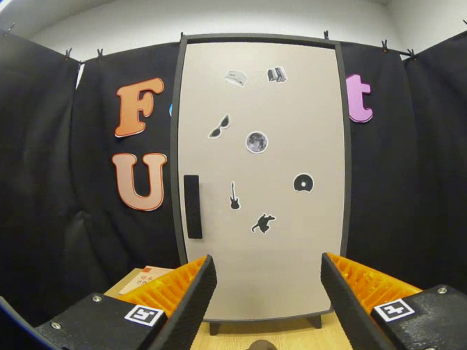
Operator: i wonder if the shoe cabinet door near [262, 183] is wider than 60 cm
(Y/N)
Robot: N.
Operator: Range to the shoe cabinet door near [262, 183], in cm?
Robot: About 45.0 cm.
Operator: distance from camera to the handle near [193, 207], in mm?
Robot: About 412 mm.
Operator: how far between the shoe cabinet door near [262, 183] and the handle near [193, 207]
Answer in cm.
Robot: About 14.6 cm.
